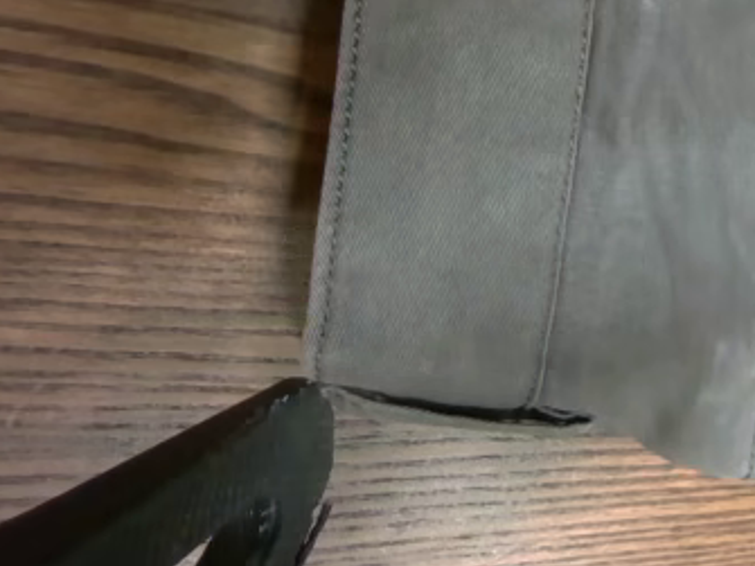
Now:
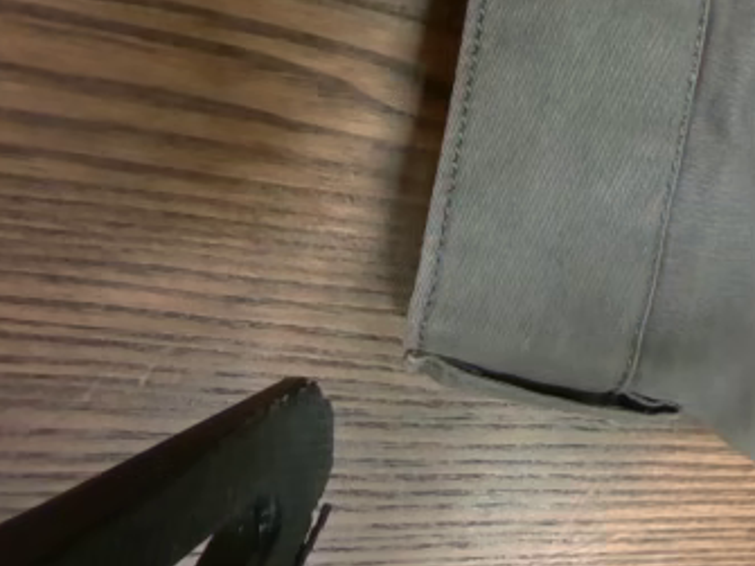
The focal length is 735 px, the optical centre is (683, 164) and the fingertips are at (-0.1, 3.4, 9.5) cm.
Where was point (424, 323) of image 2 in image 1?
[320, 355]
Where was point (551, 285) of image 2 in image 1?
[449, 306]
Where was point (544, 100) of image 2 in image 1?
[428, 123]
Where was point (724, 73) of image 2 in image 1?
[612, 83]
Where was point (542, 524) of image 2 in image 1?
[458, 538]
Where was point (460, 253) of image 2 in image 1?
[351, 282]
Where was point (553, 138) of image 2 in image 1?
[440, 161]
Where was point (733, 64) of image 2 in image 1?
[620, 74]
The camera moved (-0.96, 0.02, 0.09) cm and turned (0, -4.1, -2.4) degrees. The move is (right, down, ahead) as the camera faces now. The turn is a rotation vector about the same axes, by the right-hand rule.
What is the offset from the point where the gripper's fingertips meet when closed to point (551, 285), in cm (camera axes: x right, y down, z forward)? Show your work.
In image 1: (449, 306)
Lens distortion: small
With the camera's turn undone = (449, 306) rotated by (0, 4.1, 2.4) degrees = (500, 295)
Disparity in x = 500 − 551 = -51 px
Pixels from centre = 500 − 683 = -183 px
Depth = (focal length × move right − pixels from centre × move ahead) ÷ disparity = (735 × (-0.96) − (-183) × 0.09) ÷ (-51) = (-705.6 − (-16.47)) ÷ (-51) = -689.13 ÷ (-51) = 13.5 cm
Right of the camera = (x − centre x) × depth ÷ focal length = (551 − 683) × 13.5 ÷ 735 = -2.4 cm
Down from the camera = (y − centre y) × depth ÷ focal length = (285 − 164) × 13.5 ÷ 735 = 2.2 cm
Offset = (right, down, depth) − fingertips = (-2.4, 2.2, 13.5) − (-0.1, 3.4, 9.5) = (-2.3, -1.2, 4.0) cm
Between the fingers? no
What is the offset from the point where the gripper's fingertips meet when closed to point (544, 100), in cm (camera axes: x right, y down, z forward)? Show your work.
In image 1: (428, 123)
Lens distortion: small
With the camera's turn undone = (428, 123) rotated by (0, 4.1, 2.4) degrees = (487, 115)
Disparity in x = 487 − 544 = -57 px
Pixels from centre = 487 − 683 = -196 px
Depth = (focal length × move right − pixels from centre × move ahead) ÷ disparity = (735 × (-0.96) − (-196) × 0.09) ÷ (-57) = (-705.6 − (-17.64)) ÷ (-57) = -687.96 ÷ (-57) = 12.1 cm
Right of the camera = (x − centre x) × depth ÷ focal length = (544 − 683) × 12.1 ÷ 735 = -2.3 cm
Down from the camera = (y − centre y) × depth ÷ focal length = (100 − 164) × 12.1 ÷ 735 = -1.1 cm
Offset = (right, down, depth) − fingertips = (-2.3, -1.1, 12.1) − (-0.1, 3.4, 9.5) = (-2.2, -4.5, 2.6) cm
Between the fingers? no
